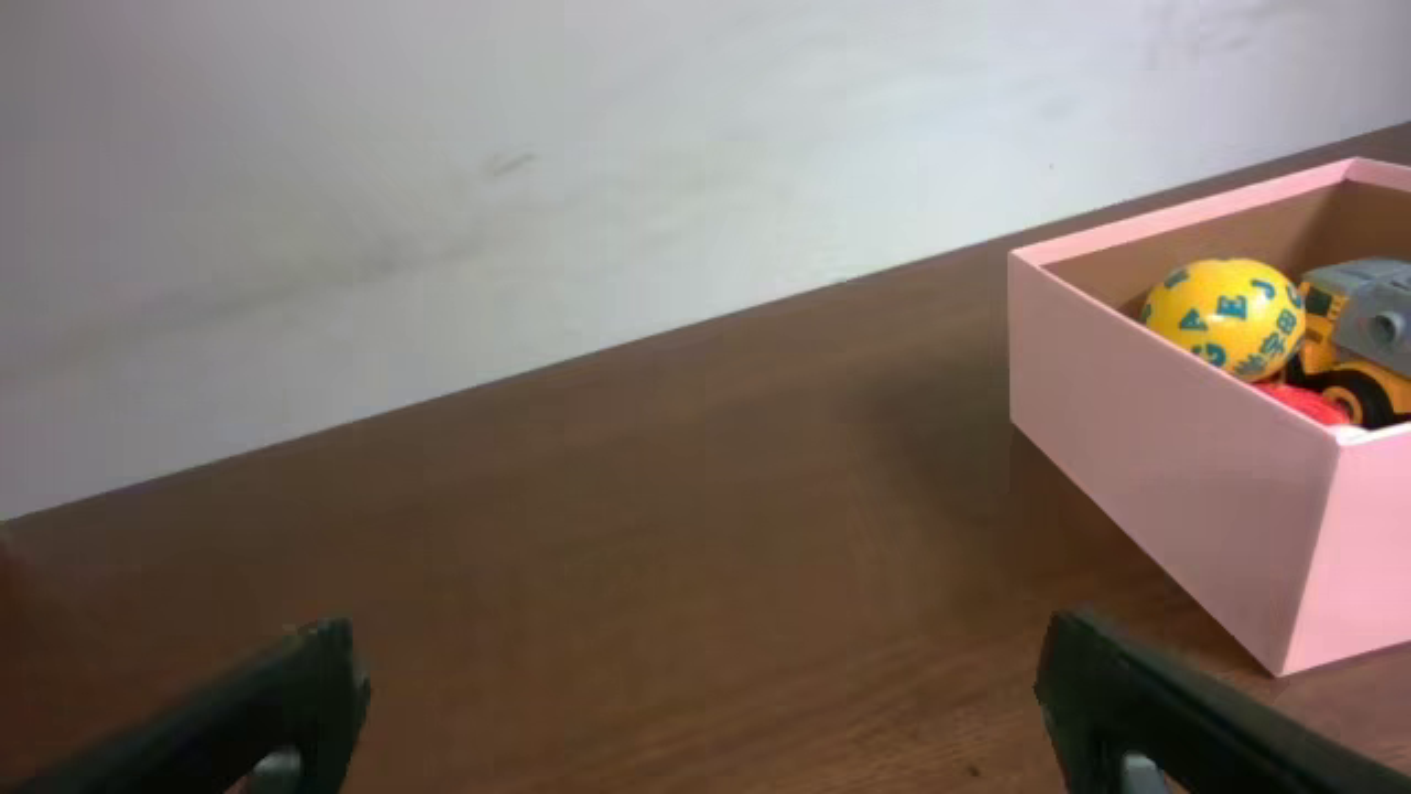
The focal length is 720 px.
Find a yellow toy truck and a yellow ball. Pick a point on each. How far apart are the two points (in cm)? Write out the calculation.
Yellow toy truck: pixel (1350, 365), depth ≈ 32.4 cm
Yellow ball: pixel (1222, 307), depth ≈ 33.0 cm
Offset across the image ≈ 6.1 cm
Depth offset = 33.0 - 32.4 = 0.6 cm
Distance = √(offset across the image² + depth offset²) = √(6.1² + 0.6²) = 6.1 cm
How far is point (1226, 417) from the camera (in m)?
0.24
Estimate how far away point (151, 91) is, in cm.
49.6
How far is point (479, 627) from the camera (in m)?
0.37
